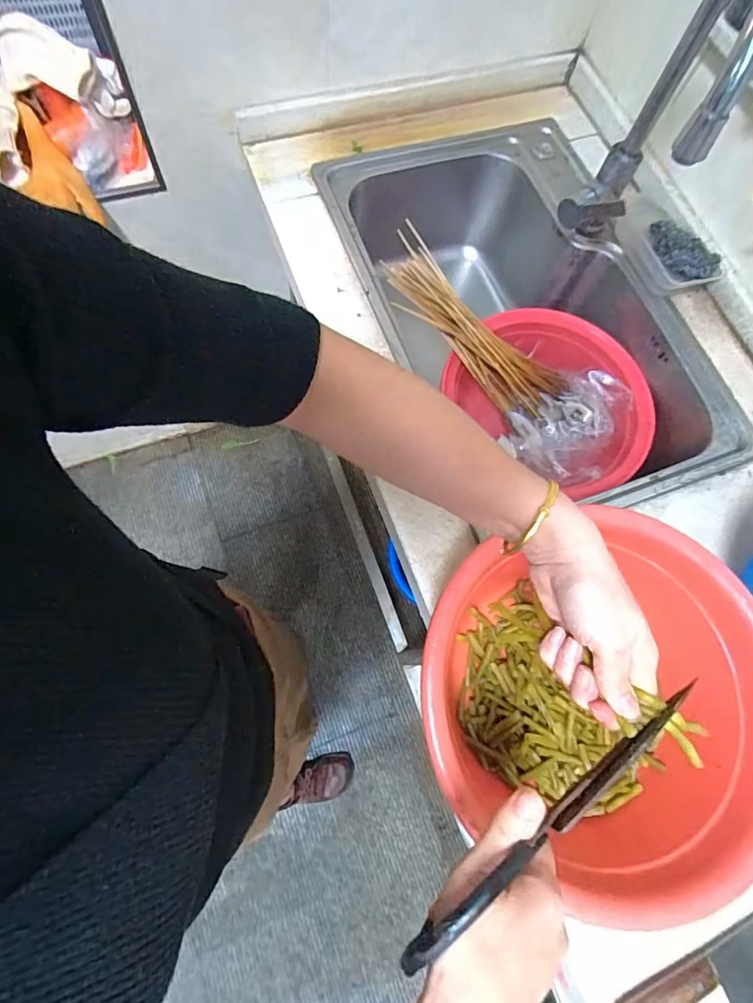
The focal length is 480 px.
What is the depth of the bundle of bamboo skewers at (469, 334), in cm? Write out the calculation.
Endpoints: (397, 229), (558, 394)
Physical span ≈ 35.0 cm
Apparent span = √((558 - 397)² + (394 - 229)²) = 231 px
Depth = focal length · physical span / apparent span = 480 · 35.0 / 231 = 72.7 cm
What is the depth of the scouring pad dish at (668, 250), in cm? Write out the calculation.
Endpoints: (626, 207), (718, 278)
Physical span ≈ 17.1 cm
Apparent span = √((718 - 626)² + (278 - 207)²) = 116 px
Depth = focal length · physical span / apparent span = 480 · 17.1 / 116 = 70.8 cm
